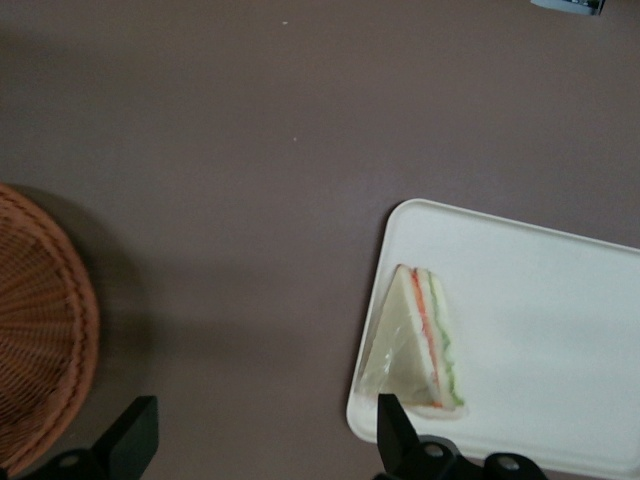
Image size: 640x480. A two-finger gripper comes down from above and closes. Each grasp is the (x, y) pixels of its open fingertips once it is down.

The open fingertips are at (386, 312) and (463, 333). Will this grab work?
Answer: Yes

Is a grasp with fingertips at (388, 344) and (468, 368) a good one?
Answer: Yes

